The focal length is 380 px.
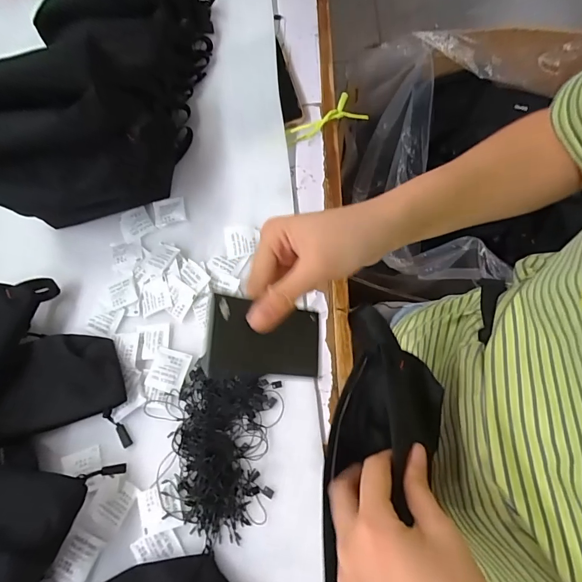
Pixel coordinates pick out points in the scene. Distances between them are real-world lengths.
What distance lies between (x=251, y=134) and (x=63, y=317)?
1.073 feet

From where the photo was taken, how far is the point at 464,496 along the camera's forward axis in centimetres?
29.4

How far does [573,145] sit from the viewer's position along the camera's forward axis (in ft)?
0.957

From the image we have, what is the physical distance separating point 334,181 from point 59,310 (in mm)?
370

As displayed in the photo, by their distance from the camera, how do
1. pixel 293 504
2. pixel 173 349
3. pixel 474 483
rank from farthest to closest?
pixel 173 349 > pixel 293 504 > pixel 474 483

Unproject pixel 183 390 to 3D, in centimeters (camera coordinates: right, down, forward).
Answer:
(-11.4, 10.5, 40.3)

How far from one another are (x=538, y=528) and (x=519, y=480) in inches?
1.10

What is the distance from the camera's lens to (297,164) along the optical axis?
0.495m

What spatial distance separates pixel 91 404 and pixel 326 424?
241mm

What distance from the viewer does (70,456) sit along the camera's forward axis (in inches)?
15.55

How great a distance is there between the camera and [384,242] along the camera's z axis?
26.3 cm

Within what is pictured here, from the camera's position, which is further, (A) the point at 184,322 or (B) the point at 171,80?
(B) the point at 171,80

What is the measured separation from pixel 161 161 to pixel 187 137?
0.193 feet

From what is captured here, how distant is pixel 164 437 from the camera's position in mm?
390

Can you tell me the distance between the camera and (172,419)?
39.4 centimetres

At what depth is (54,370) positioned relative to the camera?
1.274ft

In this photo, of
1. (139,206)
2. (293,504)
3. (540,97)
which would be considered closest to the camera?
(293,504)

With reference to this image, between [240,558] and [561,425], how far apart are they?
0.283 meters

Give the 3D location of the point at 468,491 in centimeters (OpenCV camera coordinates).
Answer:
(13.5, 15.3, 29.1)

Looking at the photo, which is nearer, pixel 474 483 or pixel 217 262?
pixel 474 483

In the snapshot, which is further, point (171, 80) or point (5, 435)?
point (171, 80)

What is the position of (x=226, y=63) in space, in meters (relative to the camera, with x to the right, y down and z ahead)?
(-0.094, -0.332, 0.558)

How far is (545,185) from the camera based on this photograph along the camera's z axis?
0.332 m
